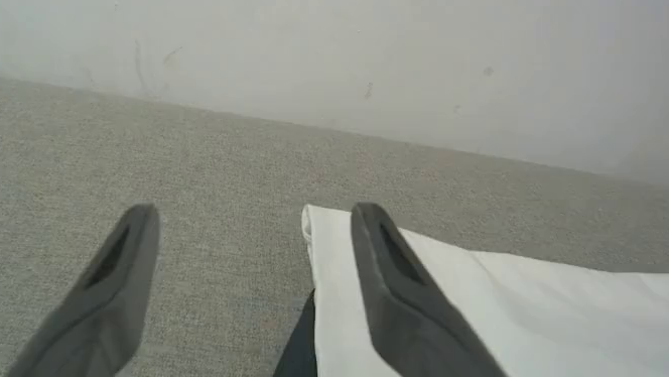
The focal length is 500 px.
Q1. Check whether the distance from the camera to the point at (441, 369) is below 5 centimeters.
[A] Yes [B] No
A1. [B]

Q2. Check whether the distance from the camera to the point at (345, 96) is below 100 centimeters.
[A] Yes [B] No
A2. [A]

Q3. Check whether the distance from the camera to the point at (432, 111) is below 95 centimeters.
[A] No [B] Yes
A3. [B]

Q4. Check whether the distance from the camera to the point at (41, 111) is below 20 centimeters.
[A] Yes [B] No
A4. [B]

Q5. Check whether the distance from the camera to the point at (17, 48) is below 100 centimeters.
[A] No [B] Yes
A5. [B]

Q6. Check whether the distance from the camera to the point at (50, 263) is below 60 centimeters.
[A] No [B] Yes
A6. [B]

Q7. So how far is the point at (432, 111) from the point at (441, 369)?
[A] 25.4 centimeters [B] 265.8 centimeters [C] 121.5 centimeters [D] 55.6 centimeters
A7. [D]

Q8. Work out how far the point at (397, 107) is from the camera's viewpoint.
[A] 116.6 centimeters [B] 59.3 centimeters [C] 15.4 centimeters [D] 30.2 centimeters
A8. [B]

